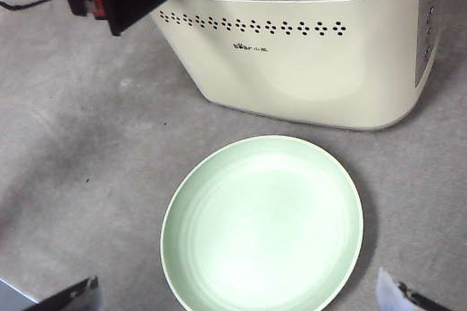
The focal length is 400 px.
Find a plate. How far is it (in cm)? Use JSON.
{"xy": [263, 228], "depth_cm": 40.3}
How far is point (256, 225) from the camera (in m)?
0.406
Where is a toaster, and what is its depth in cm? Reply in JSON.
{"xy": [330, 61], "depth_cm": 31.8}
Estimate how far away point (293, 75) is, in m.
0.353
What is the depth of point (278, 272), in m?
0.381
